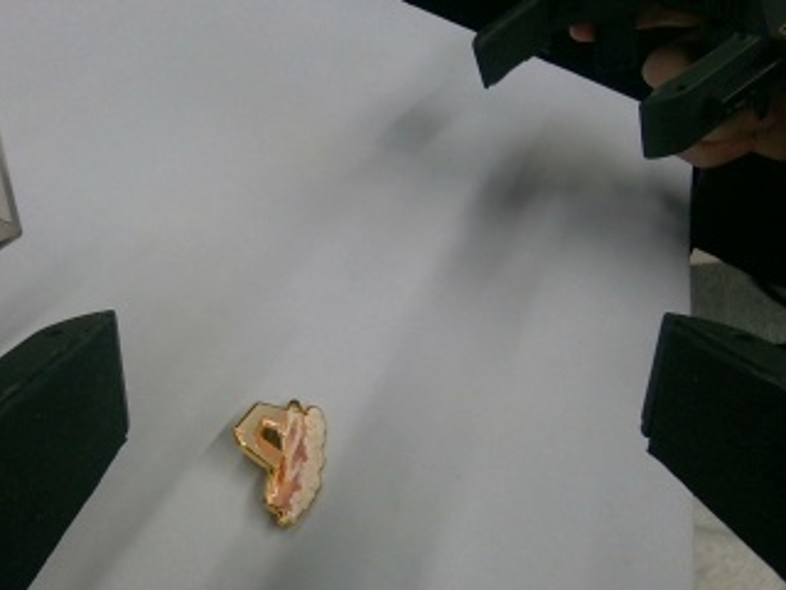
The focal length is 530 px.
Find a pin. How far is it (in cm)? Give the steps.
Position in the image: (281, 433)
Opposite edges: (268, 404), (312, 500)
Size in the image = sqrt((312 - 268)^2 + (500 - 404)^2) = 106 px
Real size ≈ 3.0 cm
Distance = focal length * real size / size in the image = 530 * 3.0 / 106 = 15.0 cm
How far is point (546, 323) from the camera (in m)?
0.230
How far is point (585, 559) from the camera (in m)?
0.163
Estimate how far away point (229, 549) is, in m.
0.142
